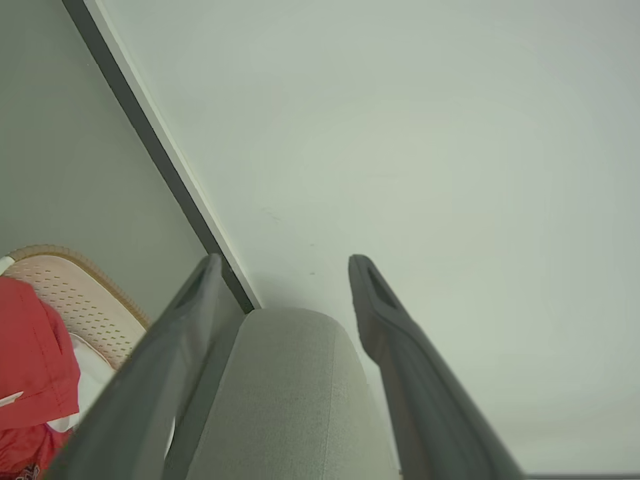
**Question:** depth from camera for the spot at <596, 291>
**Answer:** 78.2 cm

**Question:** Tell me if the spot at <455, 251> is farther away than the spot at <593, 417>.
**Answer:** no

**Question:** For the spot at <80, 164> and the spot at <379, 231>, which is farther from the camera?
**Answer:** the spot at <379, 231>

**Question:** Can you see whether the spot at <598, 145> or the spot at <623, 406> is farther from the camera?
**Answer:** the spot at <623, 406>

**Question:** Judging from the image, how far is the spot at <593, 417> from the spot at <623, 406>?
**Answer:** 9.4 cm

